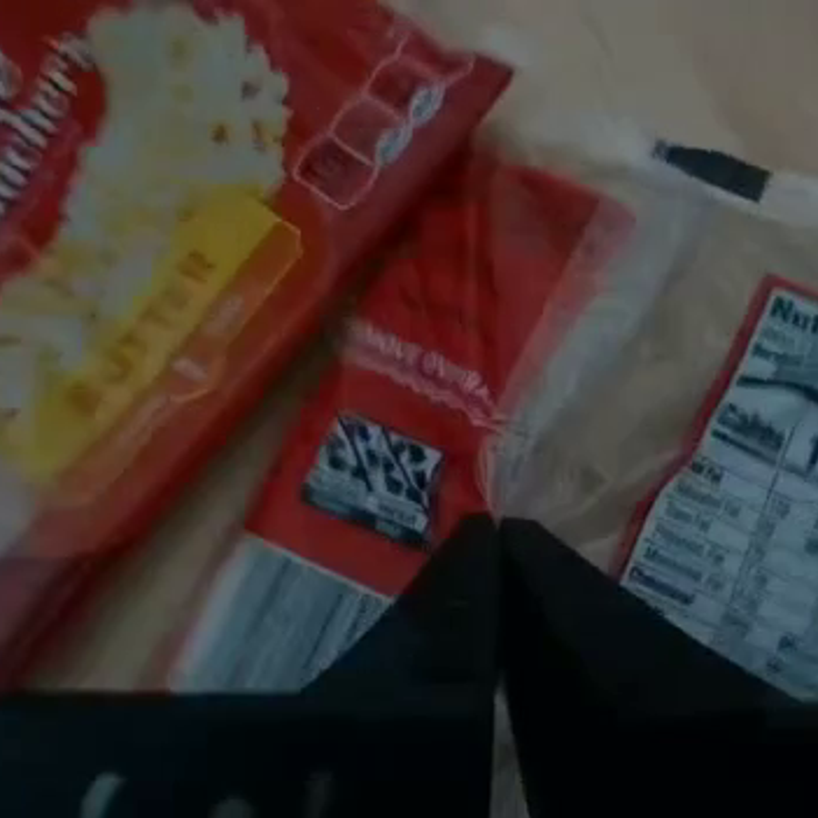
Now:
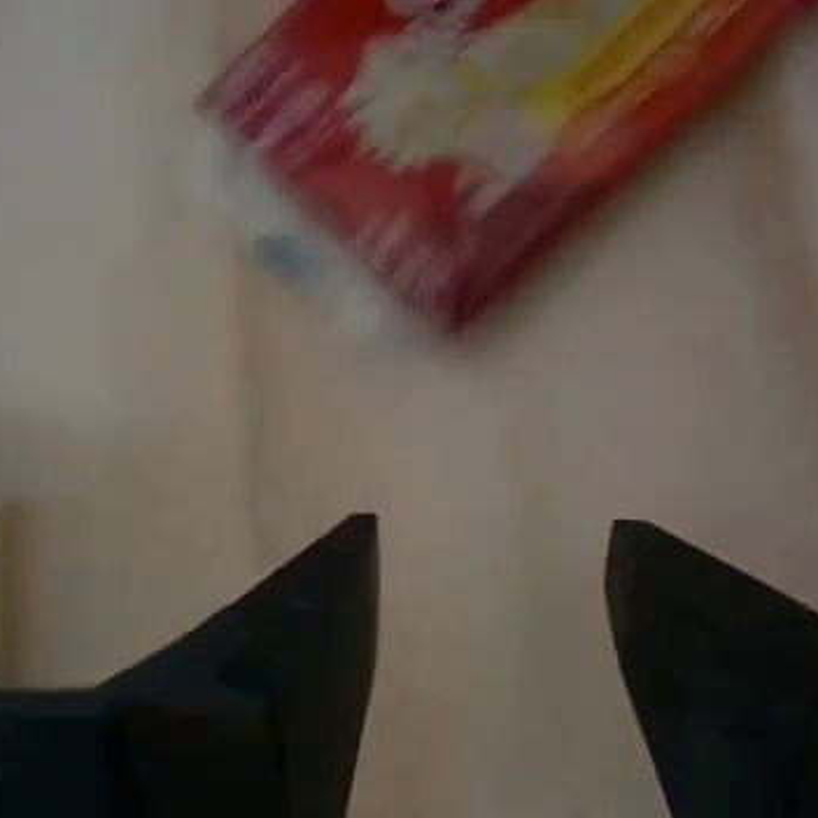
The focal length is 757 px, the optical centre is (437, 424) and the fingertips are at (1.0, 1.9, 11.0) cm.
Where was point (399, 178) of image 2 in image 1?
out of view
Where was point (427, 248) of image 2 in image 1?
out of view
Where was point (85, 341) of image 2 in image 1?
out of view
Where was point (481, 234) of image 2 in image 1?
out of view
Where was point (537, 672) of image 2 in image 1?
out of view
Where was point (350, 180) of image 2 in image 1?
out of view
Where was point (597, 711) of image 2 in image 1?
out of view
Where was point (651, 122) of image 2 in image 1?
[172, 458]
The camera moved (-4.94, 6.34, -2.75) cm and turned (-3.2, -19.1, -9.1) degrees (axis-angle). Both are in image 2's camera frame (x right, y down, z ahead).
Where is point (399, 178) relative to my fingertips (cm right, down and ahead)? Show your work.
Same point in image 1: out of view, so can't triangulate
Depth ≈ 18.8 cm
Right of the camera = (x − centre x) × depth / focal length = (399 − 437) × 18.8 / 757 = -0.9 cm
Down from the camera = (y − centre y) × depth / focal length = (178 − 424) × 18.8 / 757 = -6.1 cm
Offset = (right, down, depth) − fingertips = (-0.9, -6.1, 18.8) − (1.0, 1.9, 11.0) = (-1.9, -8.0, 7.8) cm
Between the fingers? no
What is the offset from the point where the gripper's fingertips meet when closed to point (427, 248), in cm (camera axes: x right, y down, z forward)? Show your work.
Same point in image 1: out of view, so can't triangulate
Depth ≈ 18.2 cm
Right of the camera = (x − centre x) × depth / focal length = (427 − 437) × 18.2 / 757 = -0.2 cm
Down from the camera = (y − centre y) × depth / focal length = (248 − 424) × 18.2 / 757 = -4.2 cm
Offset = (right, down, depth) − fingertips = (-0.2, -4.2, 18.2) − (1.0, 1.9, 11.0) = (-1.2, -6.1, 7.2) cm
Between the fingers? no
